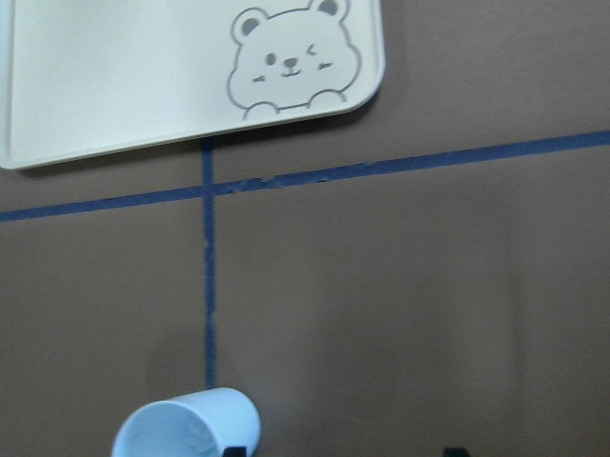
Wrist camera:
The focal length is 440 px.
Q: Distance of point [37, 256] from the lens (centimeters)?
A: 40.8
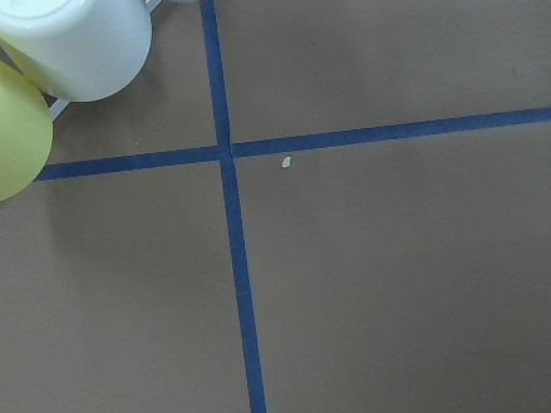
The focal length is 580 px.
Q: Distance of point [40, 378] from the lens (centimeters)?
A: 35.8
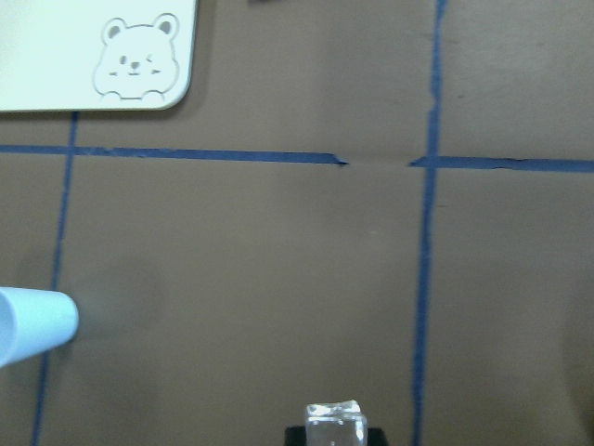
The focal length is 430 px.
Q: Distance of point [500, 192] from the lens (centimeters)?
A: 35.0
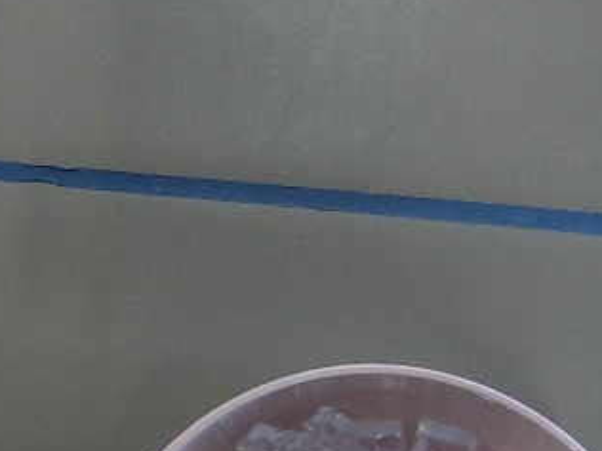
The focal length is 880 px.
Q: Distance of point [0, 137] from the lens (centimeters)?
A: 41.5
